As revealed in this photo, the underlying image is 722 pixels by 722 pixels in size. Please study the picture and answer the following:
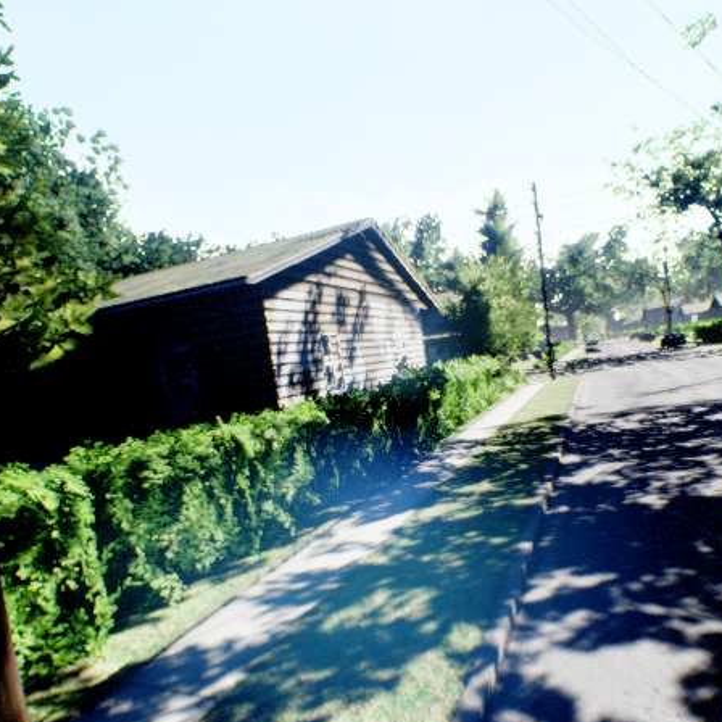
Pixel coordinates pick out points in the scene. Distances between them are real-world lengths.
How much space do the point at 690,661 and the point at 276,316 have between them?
9.21m

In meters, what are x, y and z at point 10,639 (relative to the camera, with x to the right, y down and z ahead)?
(-0.94, 0.75, 1.35)

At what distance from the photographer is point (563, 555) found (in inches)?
245

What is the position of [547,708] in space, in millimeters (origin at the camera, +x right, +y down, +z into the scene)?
(1388, 2590, 3560)

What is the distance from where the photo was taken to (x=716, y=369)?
1038 inches

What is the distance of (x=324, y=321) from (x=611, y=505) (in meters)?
7.88

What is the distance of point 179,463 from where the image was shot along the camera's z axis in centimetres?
681

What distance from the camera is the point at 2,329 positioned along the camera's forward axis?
10.1 metres

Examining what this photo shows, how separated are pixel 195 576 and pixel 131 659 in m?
2.30

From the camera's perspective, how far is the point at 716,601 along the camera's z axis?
464cm

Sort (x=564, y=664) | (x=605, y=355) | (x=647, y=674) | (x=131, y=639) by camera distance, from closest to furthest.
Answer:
(x=647, y=674)
(x=564, y=664)
(x=131, y=639)
(x=605, y=355)

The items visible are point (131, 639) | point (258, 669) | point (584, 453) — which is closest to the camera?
point (258, 669)

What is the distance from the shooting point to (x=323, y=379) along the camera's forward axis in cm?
1266

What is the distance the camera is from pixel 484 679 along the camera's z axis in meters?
3.82

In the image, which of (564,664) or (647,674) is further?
(564,664)

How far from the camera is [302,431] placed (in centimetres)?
868

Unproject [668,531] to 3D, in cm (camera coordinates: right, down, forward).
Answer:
(406, 226, 649)

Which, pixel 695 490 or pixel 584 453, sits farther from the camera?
pixel 584 453

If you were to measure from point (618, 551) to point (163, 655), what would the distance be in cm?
530

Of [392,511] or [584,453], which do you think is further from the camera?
[584,453]

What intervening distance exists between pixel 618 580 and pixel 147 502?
17.7 ft

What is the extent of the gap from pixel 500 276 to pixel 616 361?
78.9ft

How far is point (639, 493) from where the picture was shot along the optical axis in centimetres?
816
